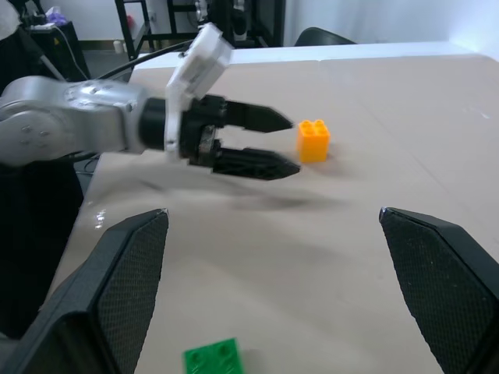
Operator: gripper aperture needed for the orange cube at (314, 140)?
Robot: 3.6 cm
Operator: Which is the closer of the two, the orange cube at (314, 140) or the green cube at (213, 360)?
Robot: The green cube
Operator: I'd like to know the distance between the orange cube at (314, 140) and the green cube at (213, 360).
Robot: 24.9 cm
